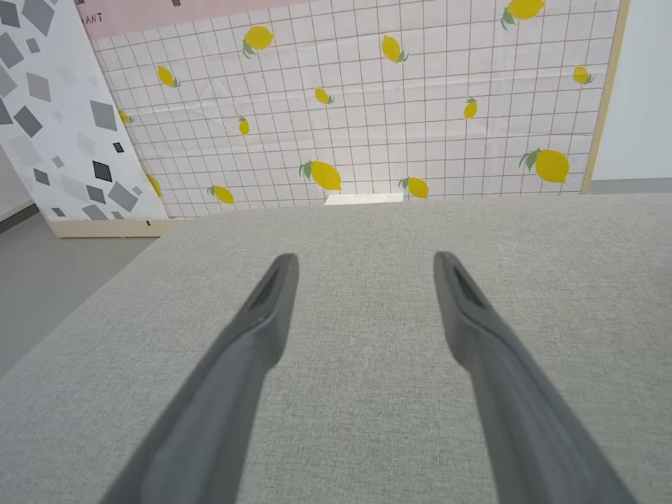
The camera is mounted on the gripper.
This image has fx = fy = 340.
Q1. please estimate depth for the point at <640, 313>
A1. Approximately 22.3 centimeters.

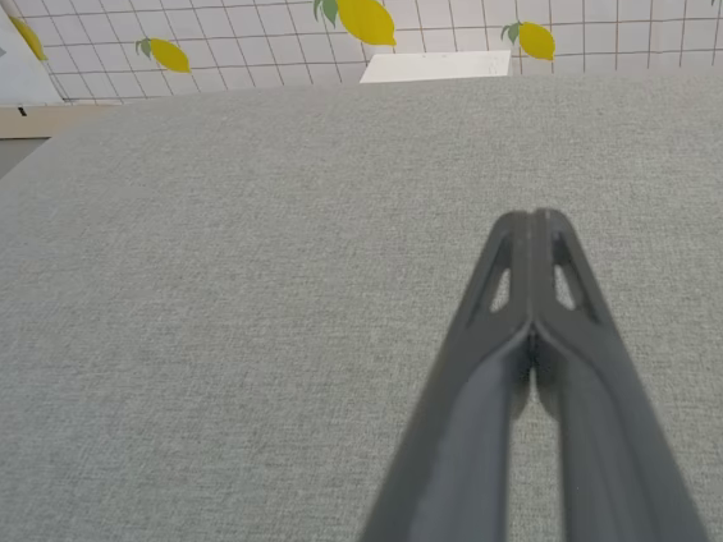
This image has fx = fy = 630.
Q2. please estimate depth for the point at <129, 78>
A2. Approximately 114.8 centimeters.

